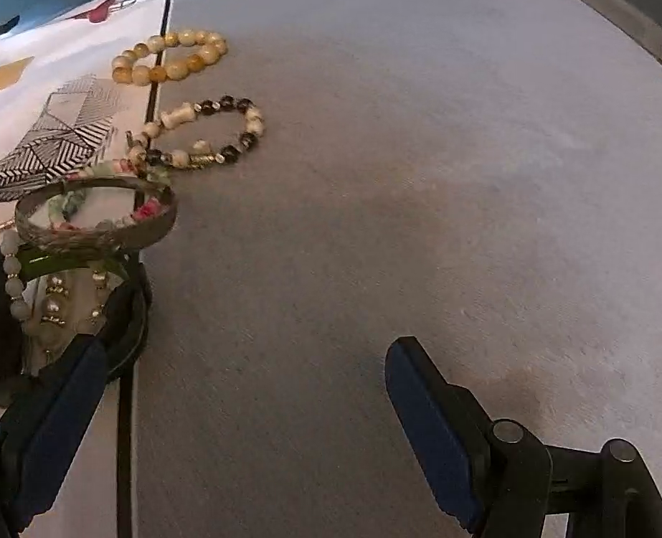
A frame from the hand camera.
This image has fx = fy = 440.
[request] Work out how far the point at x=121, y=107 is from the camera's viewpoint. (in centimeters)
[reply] It's 22.3 centimeters away.
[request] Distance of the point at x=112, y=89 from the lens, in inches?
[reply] About 9.3 inches.
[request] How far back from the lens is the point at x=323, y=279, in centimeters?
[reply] Estimated at 15.3 centimeters.
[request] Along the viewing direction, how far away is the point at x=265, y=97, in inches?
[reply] 8.5 inches.
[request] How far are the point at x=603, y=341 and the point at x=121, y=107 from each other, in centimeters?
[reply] Estimated: 26.4 centimeters.
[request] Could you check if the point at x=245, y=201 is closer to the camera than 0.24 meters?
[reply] yes
